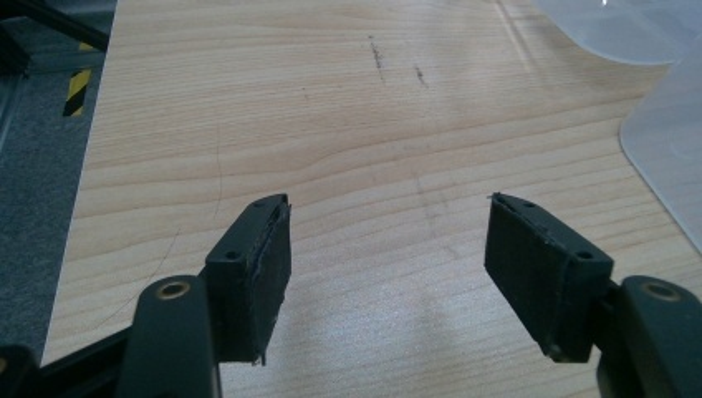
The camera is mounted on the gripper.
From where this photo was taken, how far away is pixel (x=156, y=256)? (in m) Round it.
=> 0.15 m
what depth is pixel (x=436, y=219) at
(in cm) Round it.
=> 16 cm
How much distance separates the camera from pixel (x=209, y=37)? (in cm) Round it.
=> 22 cm
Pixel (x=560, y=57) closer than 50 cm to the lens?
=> Yep
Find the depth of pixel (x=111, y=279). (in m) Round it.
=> 0.14 m
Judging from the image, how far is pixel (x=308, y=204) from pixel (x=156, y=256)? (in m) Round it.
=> 0.07 m
